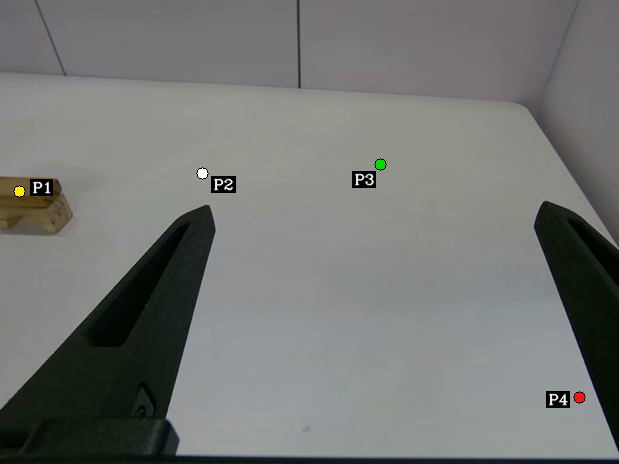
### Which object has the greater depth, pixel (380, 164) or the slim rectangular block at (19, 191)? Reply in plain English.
That would be pixel (380, 164).

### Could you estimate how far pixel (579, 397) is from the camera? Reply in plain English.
The camera is 26.1 cm from pixel (579, 397).

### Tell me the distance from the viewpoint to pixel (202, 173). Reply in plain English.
It's 48.4 cm away.

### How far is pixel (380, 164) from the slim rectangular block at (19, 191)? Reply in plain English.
approx 36.3 cm

